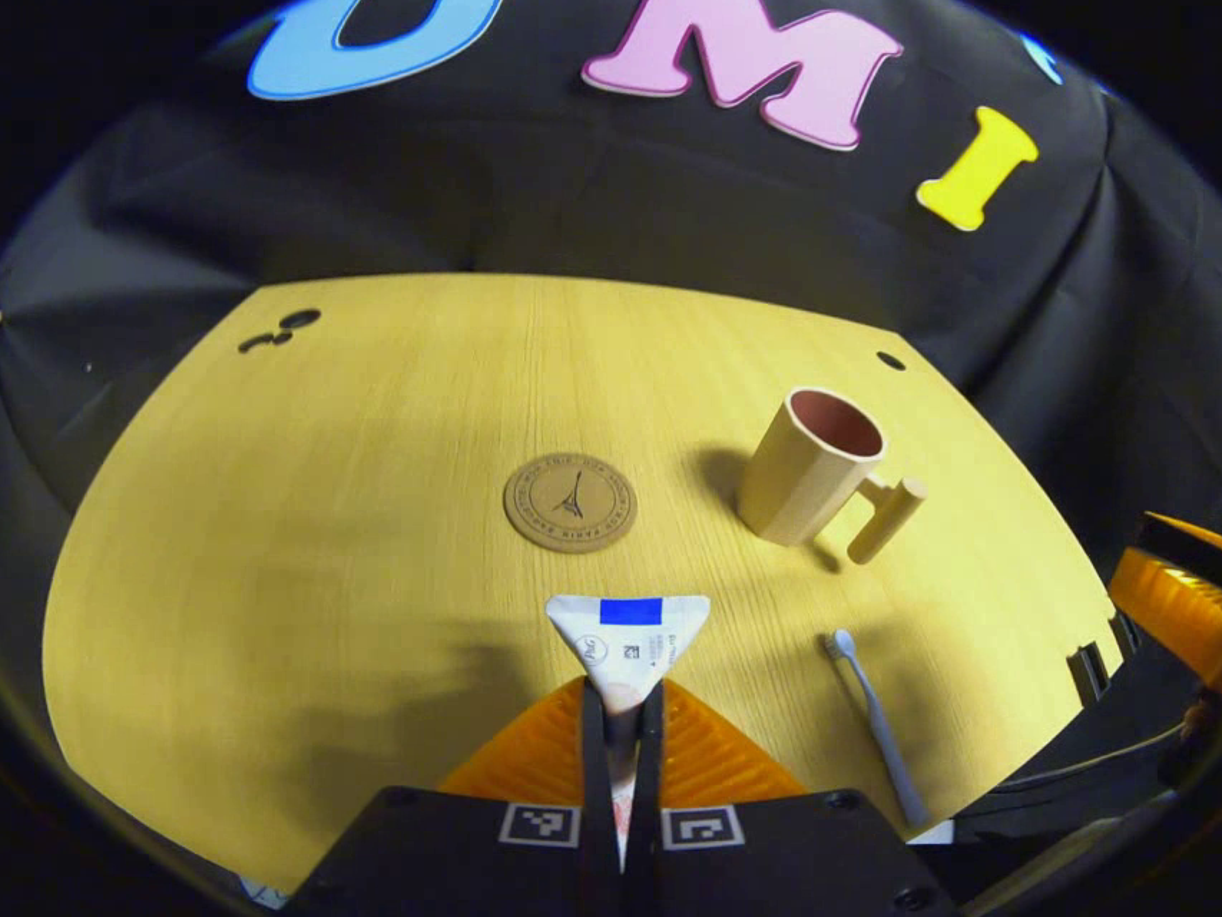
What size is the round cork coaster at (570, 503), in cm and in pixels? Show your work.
Actual size ~ 9.2 cm
Edge pixels: (504, 503), (636, 503)
Size in the image = 636 - 504 = 132 px
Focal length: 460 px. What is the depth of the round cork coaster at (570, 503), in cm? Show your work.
Distance from the camera = focal length * actual size / size in the image = 460 * 9.2 / 132 = 32.1 cm
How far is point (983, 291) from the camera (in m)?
0.588
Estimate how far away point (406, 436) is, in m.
0.326
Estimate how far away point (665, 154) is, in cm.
39.8
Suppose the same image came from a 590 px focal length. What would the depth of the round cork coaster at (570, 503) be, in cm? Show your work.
Distance from the camera = focal length * actual size / size in the image = 590 * 9.2 / 132 = 41.1 cm
